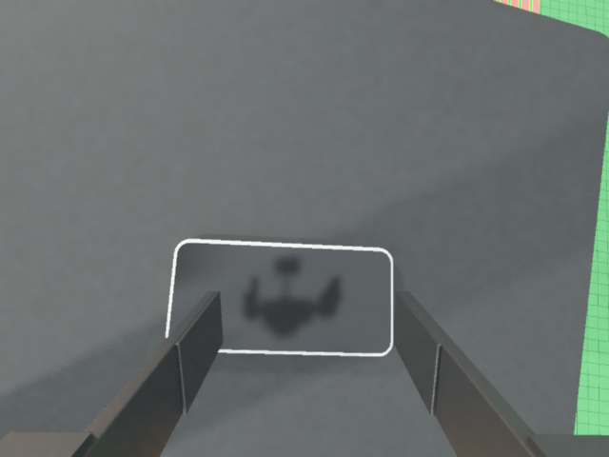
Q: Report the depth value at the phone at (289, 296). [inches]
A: 6.8 inches or so.
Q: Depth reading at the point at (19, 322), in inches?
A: It's roughly 6.7 inches from the lens.
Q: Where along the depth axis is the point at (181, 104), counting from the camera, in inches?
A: I'd say 7.7 inches.
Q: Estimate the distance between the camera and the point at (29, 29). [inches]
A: Its depth is about 7.7 inches.
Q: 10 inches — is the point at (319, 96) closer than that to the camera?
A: Yep
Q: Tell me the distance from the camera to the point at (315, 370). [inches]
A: Approximately 6.9 inches.
